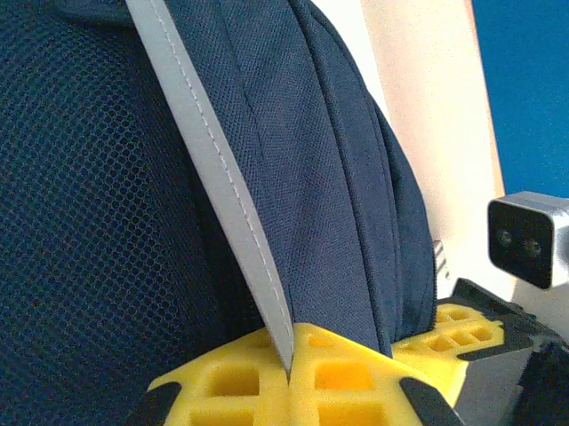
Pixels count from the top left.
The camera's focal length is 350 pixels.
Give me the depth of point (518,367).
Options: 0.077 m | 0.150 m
0.150 m
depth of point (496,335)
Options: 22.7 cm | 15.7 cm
15.7 cm
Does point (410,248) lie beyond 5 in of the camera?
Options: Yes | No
Yes
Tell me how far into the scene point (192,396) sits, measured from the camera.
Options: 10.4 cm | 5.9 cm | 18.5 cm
5.9 cm
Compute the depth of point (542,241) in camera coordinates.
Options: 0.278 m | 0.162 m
0.162 m
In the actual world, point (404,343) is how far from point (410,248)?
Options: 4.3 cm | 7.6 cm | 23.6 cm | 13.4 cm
4.3 cm
